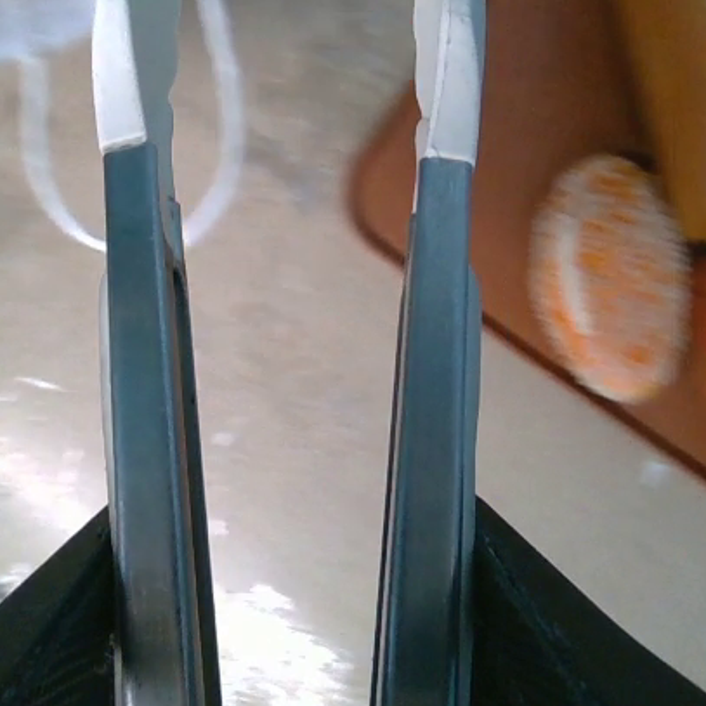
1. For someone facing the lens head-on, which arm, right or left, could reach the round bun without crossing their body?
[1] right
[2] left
[2]
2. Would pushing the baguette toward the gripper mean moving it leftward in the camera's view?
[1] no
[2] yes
[2]
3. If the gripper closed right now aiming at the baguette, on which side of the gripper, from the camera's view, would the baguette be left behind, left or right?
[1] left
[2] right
[2]
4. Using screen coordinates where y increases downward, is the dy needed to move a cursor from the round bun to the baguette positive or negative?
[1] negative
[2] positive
[1]
